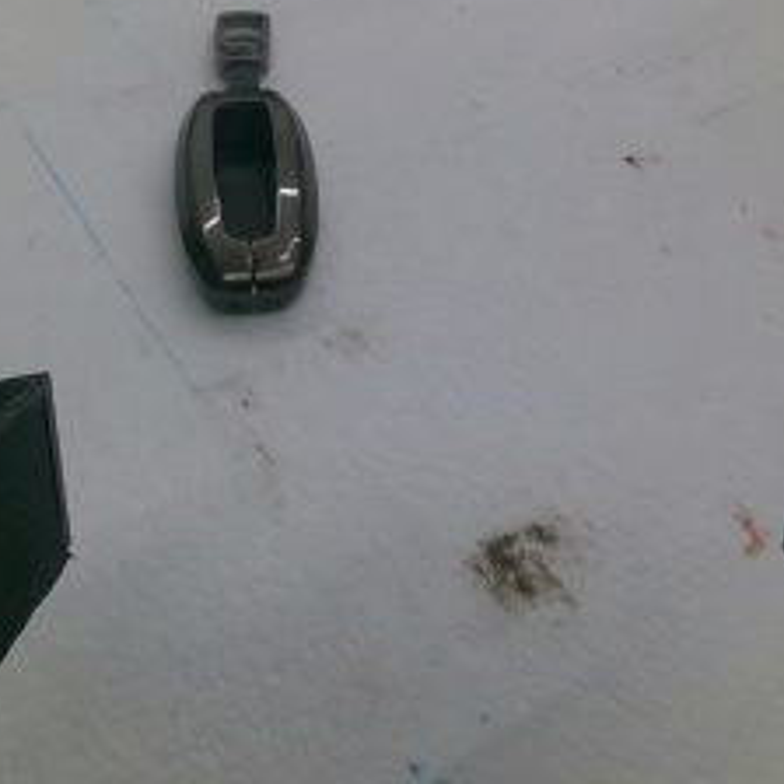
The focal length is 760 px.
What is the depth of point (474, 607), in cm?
16.1
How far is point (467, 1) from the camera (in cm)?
32.3
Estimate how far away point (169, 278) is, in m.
0.215
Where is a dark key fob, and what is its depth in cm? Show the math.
Pixel: (243, 159)
Edge pixels: (176, 161), (313, 161)
Size in the image = 313 - 176 = 137 px
True size ≈ 4.0 cm
Depth = focal length · true size / size in the image = 760 · 4.0 / 137 = 22.2 cm
